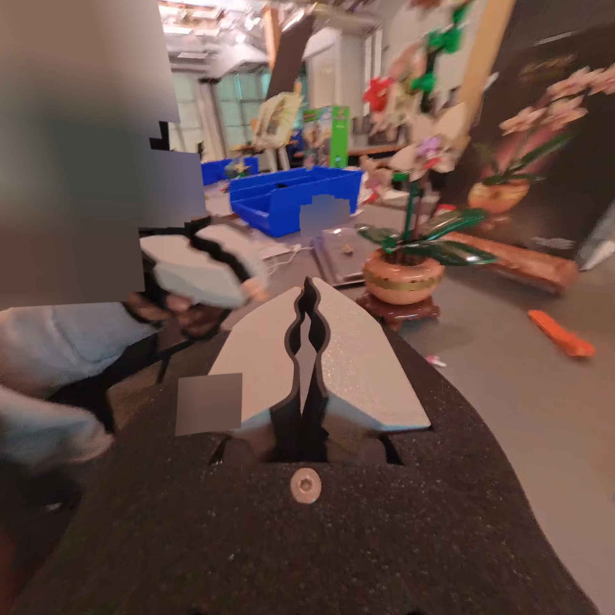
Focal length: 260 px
Query: Estimate depth: the orange brick separator at (x=562, y=336).
Result: 24.8 cm from the camera.
Query: how far is the spot at pixel (x=180, y=314) from the orange brick separator at (x=562, y=336) in real life
Result: Straight line: 34.8 cm.
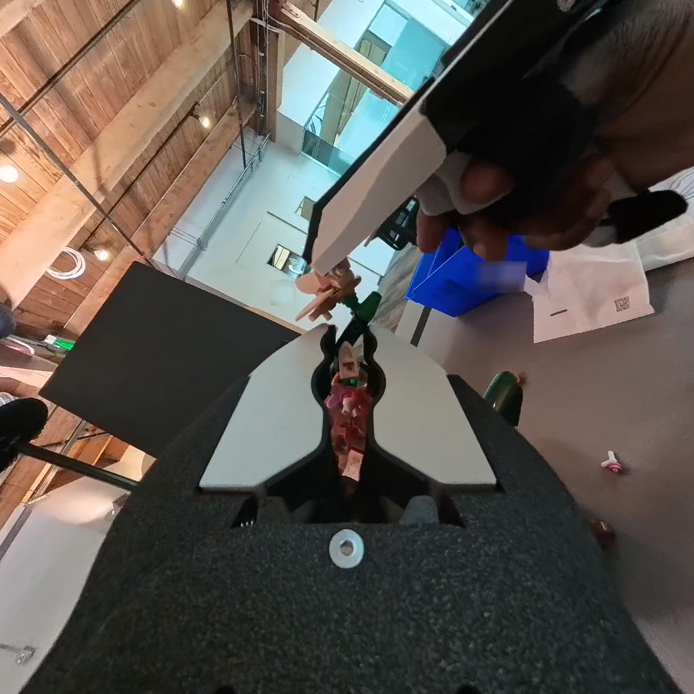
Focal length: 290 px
Query: Estimate depth: the pink-centred flower at (x=347, y=409).
Result: 12.2 cm from the camera.
Query: how far is the spot at pixel (x=531, y=604) from the spot at pixel (x=140, y=208) in real life
Result: Straight line: 500.4 cm.
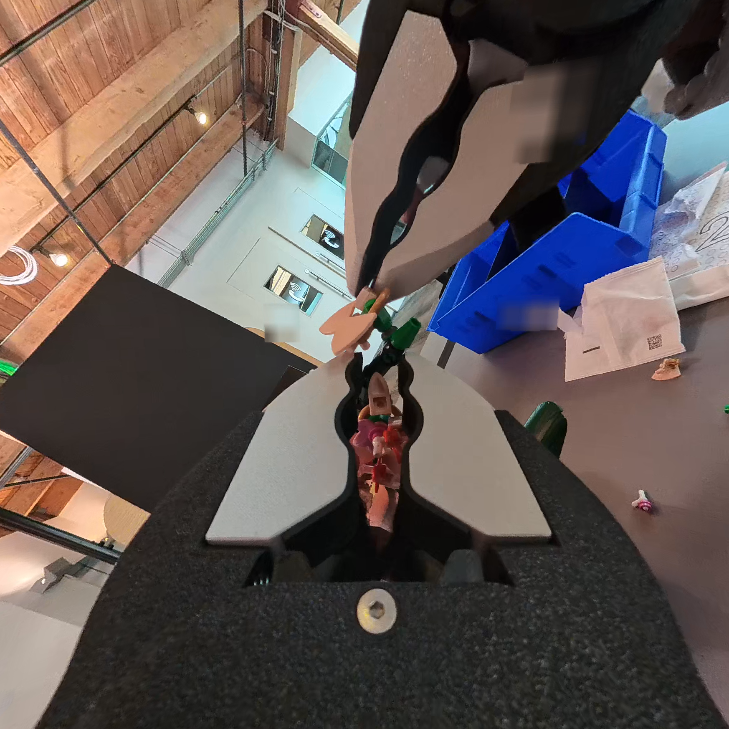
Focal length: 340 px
Query: Estimate depth: the green stem at (x=403, y=328).
Result: 11.9 cm from the camera.
Query: how far is the peach-petalled flower at (x=347, y=324) from the spot at pixel (x=364, y=66) in real life
Result: Straight line: 8.9 cm.
